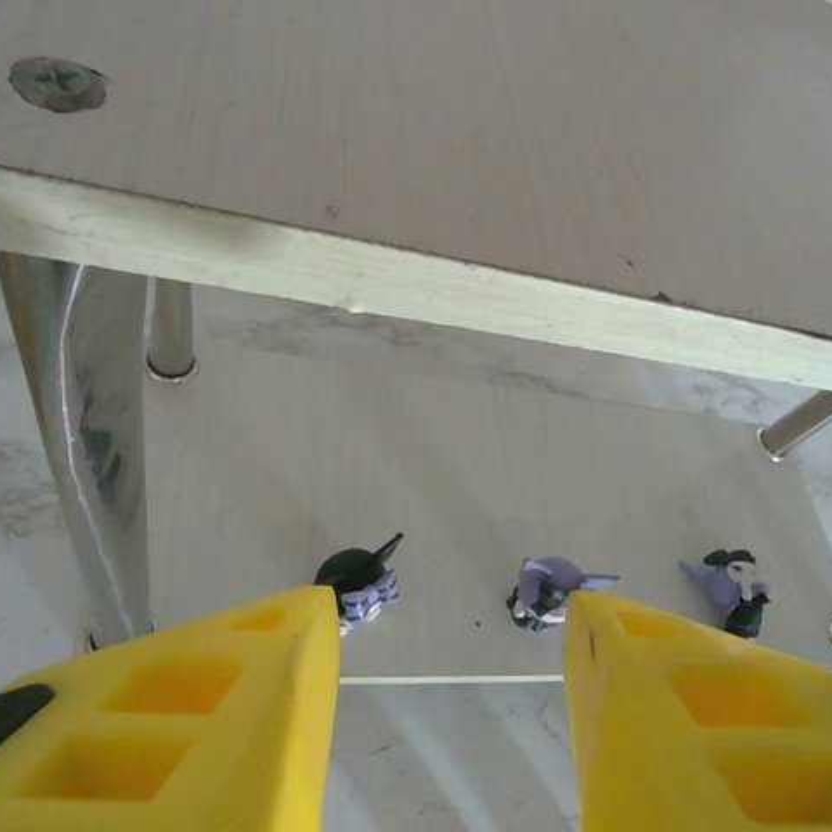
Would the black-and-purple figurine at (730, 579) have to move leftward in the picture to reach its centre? yes
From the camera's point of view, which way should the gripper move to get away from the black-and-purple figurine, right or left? left
